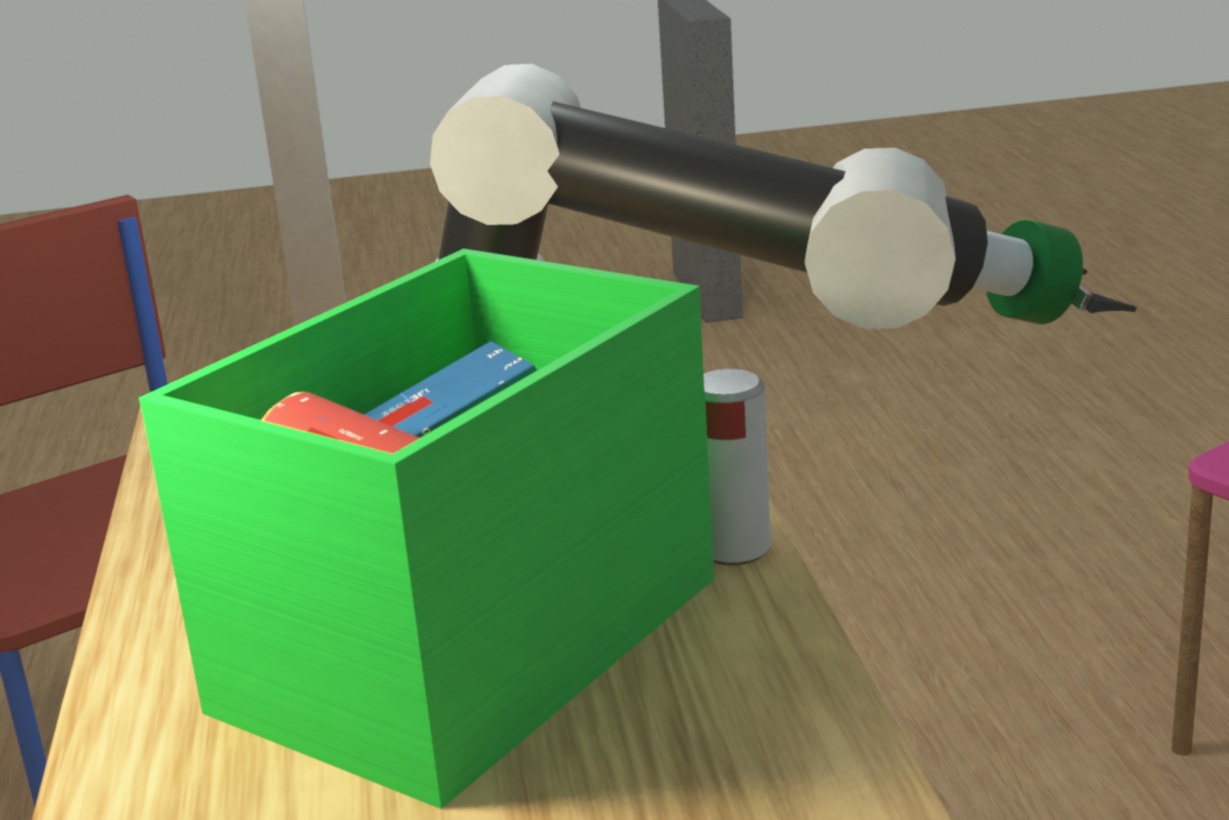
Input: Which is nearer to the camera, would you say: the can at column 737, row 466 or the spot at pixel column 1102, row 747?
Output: It looks like the can at column 737, row 466 is nearer.
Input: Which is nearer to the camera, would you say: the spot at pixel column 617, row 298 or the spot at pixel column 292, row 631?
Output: It looks like the spot at pixel column 292, row 631 is nearer.
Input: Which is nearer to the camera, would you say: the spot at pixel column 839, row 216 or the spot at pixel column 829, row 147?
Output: It looks like the spot at pixel column 839, row 216 is nearer.
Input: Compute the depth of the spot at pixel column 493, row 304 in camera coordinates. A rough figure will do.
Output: 1183 mm.
